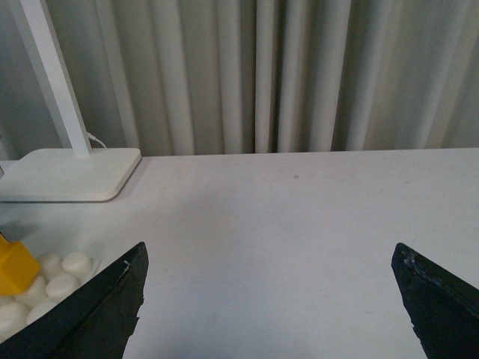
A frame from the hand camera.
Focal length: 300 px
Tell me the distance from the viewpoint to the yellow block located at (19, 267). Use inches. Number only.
10.1
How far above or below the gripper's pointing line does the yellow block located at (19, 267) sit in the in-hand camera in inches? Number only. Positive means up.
-4.8
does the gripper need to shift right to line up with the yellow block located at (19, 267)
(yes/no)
no
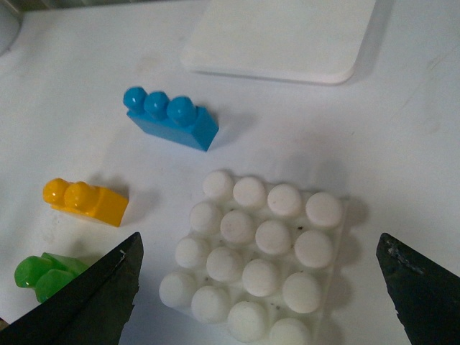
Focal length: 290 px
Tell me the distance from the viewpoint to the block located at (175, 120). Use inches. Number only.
10.6
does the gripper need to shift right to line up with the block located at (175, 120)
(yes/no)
no
